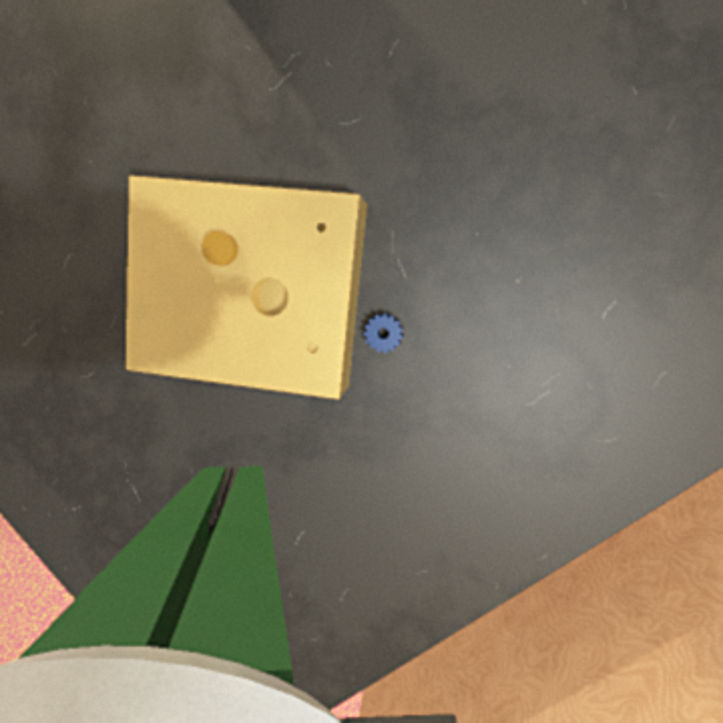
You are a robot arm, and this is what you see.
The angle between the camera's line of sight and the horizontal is 78°.
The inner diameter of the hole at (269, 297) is 3 centimetres.
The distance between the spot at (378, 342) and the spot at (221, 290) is 12 centimetres.
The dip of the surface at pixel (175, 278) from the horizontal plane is 0°.
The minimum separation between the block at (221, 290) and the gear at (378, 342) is 1 centimetre.
